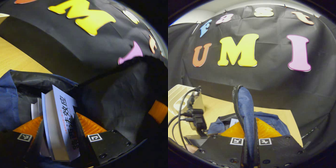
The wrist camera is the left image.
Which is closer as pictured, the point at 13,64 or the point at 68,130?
the point at 68,130

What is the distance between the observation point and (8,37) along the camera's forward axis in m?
0.200

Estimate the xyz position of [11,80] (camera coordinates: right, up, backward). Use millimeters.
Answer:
(-152, 10, -109)

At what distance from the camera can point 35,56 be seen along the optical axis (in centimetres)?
33.8

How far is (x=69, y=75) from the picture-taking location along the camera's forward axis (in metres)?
0.461

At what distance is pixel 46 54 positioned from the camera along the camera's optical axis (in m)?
0.352

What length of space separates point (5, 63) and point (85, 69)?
410 mm

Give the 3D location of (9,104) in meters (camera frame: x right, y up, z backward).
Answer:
(-0.142, -0.050, -0.095)

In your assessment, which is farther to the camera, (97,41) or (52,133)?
(97,41)

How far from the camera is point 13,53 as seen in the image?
23.0cm

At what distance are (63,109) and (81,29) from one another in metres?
0.439

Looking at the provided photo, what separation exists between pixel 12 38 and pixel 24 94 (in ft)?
1.401

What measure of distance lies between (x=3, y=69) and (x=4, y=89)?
5.23 inches

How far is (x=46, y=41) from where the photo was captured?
0.309 metres

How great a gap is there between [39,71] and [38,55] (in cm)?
10.8

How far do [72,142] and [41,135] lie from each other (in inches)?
1.96

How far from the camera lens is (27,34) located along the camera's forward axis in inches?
9.80

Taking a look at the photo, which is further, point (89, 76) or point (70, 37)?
point (89, 76)

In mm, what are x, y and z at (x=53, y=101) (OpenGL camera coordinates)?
(-50, -33, -118)

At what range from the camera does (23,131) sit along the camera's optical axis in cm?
5.5

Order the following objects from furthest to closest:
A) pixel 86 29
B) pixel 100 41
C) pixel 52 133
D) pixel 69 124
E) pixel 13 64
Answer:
pixel 100 41 > pixel 86 29 > pixel 13 64 > pixel 69 124 > pixel 52 133

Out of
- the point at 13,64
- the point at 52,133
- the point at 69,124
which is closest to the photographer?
the point at 52,133

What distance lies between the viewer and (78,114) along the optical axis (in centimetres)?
13.9
